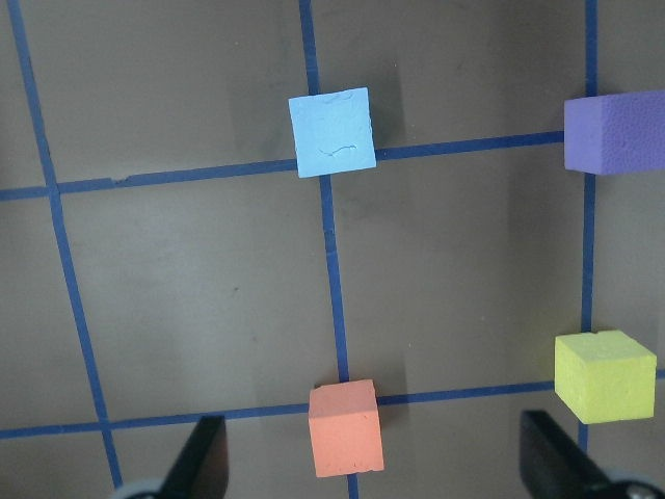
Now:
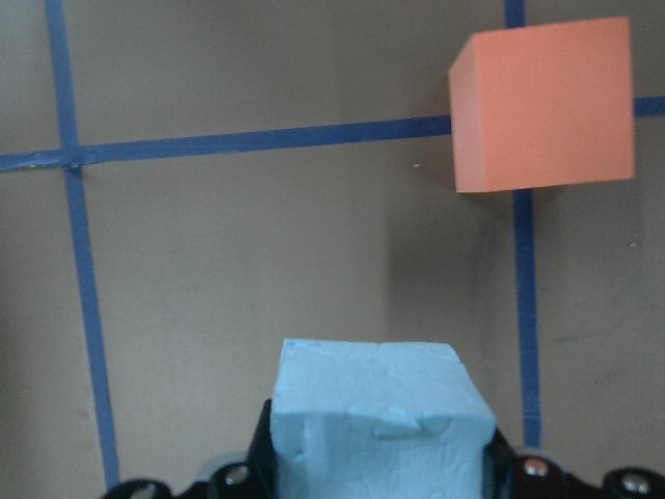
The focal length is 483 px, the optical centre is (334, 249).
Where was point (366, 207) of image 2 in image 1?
out of view
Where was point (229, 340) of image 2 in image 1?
[112, 26]
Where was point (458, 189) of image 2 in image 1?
out of view
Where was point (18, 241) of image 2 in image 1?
out of view
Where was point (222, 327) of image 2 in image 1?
[107, 17]
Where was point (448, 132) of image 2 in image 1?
out of view
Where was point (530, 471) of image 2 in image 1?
on the gripper
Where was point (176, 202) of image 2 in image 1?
out of view
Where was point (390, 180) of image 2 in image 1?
out of view
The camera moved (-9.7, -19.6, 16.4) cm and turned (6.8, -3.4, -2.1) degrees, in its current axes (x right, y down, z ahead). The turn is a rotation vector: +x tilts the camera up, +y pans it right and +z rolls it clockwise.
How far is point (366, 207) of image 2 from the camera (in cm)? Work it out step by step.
Same point in image 1: out of view, so can't triangulate
Estimated depth ~ 26.1 cm
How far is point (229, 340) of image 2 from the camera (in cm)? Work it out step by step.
Same point in image 1: (112, 26)
Lens distortion: small
Corrected for the turn = (112, 26) rotated by (-6.8, 3.4, 2.1) degrees = (162, 90)
Parallax in y = 90 - 340 = -250 px
Pixels from centre = 90 - 249 = -159 px
Depth = (focal length * move down - pixels from centre * move ahead) / parallax = (483 * (-19.6) - (-159) * 16.4) / (-250) = (-9466.8 - (-2607.6)) / (-250) = -6859.2 / (-250) = 27.4 cm
